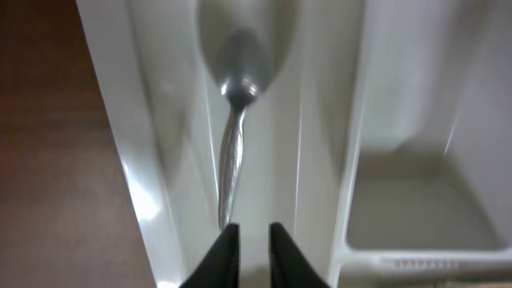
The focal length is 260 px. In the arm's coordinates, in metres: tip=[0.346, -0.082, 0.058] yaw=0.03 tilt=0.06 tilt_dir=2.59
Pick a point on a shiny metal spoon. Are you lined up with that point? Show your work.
Shiny metal spoon: at (241, 67)
Going straight down, the gripper lands at: (261, 154)
Offset right in the image ~ -0.011 m
Offset up in the image ~ 0.051 m
Image right, in the arm's axes = (cos(yaw), sin(yaw)) = (cos(0.03), sin(0.03)) = (1.000, 0.030)
Image up, in the arm's axes = (-sin(yaw), cos(yaw)) = (-0.030, 1.000)
Move = offset right * image right + offset up * image up = -0.011 * (1.000, 0.030) + 0.051 * (-0.030, 1.000) = (-0.013, 0.051) m
New position = tip + move = (0.346, -0.082) + (-0.013, 0.051) = (0.333, -0.031) m
Distance to move = sqrt((-0.013)**2 + 0.051**2) = 0.053 m
Lined up (within 0.02 m)? 0.053 >= 0.02, so no
